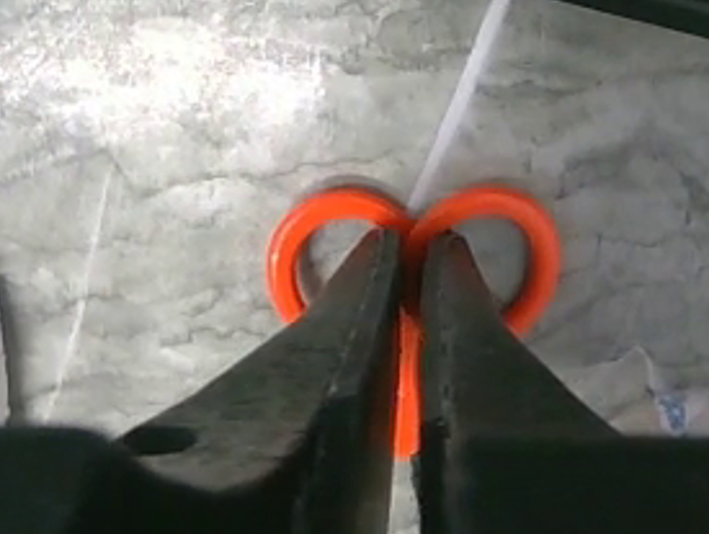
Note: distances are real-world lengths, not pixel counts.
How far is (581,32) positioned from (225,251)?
0.204 feet

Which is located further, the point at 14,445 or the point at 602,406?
the point at 602,406

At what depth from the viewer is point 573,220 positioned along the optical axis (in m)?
0.145

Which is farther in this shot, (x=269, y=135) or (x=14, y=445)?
(x=269, y=135)

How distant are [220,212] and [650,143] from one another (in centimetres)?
6.3

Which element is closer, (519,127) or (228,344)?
(519,127)

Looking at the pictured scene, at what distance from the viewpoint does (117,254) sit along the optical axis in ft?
0.520

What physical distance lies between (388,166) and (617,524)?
0.376 ft

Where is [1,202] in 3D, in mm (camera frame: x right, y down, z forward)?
(-52, -10, 156)

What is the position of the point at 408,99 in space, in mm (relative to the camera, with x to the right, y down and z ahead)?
(8, -23, 139)

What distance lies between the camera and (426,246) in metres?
0.140

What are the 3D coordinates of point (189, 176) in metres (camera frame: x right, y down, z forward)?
(-0.024, -0.013, 0.150)

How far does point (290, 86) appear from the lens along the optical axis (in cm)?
14.1

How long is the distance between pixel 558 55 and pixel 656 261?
0.035 m

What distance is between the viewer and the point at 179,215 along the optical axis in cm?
15.3

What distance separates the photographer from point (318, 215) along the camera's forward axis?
0.487ft

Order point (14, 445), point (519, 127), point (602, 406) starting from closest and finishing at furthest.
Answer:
point (14, 445), point (519, 127), point (602, 406)

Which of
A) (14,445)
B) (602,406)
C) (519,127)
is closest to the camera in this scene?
(14,445)

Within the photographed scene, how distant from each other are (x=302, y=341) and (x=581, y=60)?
0.058m

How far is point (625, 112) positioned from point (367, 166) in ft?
0.122

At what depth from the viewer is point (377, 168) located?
0.145 meters

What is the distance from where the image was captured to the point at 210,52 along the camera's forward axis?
0.140m

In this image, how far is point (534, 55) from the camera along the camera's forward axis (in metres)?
0.133
